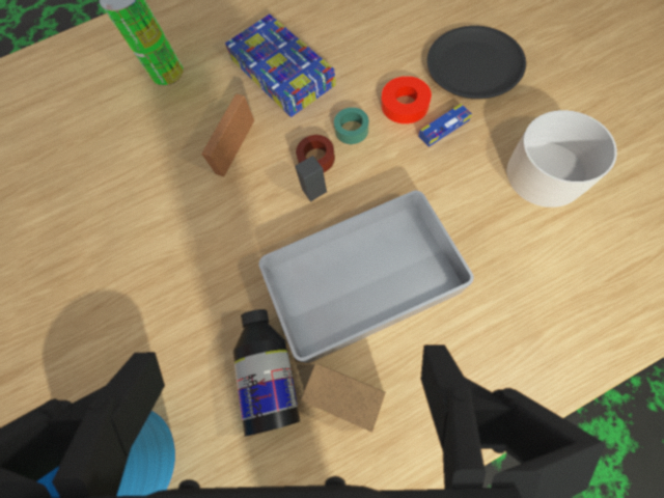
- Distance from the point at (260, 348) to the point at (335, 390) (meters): 0.09 m
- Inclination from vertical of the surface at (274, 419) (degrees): 71 degrees
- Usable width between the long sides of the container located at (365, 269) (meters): 0.12 m
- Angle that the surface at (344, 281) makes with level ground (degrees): 0 degrees
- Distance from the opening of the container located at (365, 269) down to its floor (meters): 0.04 m
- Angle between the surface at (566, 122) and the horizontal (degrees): 89 degrees
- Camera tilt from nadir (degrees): 21 degrees
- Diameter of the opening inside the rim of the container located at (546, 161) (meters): 0.10 m
